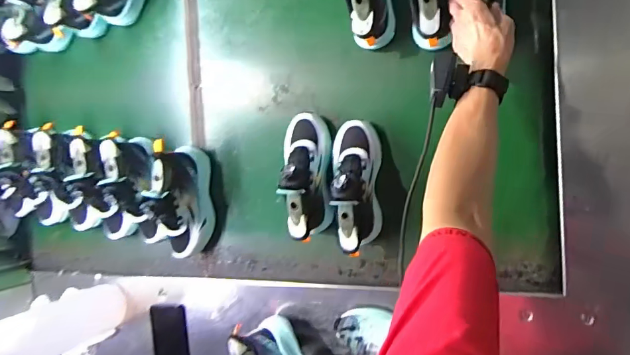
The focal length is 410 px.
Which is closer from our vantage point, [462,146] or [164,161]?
[462,146]

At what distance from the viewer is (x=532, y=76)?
2.080ft

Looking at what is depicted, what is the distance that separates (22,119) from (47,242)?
292mm

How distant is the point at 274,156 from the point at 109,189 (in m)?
0.325

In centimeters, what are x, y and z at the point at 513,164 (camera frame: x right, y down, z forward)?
(33.0, -2.2, 64.9)

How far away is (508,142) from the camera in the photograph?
64.8 cm

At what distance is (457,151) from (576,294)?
1.184 ft

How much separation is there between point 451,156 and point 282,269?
497mm

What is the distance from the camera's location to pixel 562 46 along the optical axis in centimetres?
57.4

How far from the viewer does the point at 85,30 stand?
0.928 m

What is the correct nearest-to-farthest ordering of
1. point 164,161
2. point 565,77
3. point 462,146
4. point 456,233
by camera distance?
1. point 456,233
2. point 462,146
3. point 565,77
4. point 164,161

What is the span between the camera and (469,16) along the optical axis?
22.05 inches

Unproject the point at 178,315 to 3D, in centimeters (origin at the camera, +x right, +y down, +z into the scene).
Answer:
(-27.2, 27.9, 90.3)

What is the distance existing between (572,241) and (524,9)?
1.244ft

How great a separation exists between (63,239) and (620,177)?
44.56 inches

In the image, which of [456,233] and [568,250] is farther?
[568,250]

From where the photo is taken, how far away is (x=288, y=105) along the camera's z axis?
0.798 metres

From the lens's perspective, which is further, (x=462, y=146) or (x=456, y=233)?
(x=462, y=146)

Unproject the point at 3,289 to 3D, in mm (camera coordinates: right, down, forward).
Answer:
(-740, 265, 1116)

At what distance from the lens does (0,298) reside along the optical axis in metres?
1.101

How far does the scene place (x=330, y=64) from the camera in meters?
0.770

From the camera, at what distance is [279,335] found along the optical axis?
0.740 m

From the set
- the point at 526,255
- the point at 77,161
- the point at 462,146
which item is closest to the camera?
the point at 462,146
